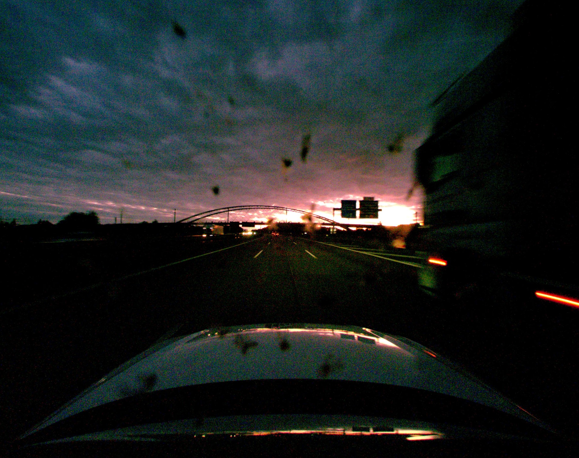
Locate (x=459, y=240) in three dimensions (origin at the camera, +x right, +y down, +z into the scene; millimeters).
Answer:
(2549, 169, 3730)

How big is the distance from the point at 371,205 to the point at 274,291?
203ft

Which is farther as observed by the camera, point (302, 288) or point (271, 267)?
point (271, 267)

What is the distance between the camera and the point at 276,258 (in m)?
14.6

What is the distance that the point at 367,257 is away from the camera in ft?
46.4

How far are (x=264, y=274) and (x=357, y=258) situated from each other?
22.3ft

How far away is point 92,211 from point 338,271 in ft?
235

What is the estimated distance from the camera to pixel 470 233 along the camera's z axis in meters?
3.62

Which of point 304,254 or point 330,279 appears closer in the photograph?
point 330,279

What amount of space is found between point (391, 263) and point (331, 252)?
273 inches

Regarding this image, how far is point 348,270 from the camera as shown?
31.1 ft

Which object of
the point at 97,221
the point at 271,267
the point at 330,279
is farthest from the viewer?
the point at 97,221

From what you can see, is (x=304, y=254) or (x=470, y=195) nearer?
(x=470, y=195)

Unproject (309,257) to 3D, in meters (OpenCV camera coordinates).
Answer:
(1.22, 1.70, 14.94)

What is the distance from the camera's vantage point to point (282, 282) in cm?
749

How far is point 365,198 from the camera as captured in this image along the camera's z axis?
64.1 metres

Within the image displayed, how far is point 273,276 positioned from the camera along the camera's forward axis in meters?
8.53

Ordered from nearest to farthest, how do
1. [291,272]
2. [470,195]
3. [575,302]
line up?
[575,302] < [470,195] < [291,272]

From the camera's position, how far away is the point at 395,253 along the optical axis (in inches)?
657

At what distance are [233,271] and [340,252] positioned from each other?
34.2 ft

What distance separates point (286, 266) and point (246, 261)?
9.55 ft

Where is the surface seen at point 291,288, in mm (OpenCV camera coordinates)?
(80, 1620, 6760)

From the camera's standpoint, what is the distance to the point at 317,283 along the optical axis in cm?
734
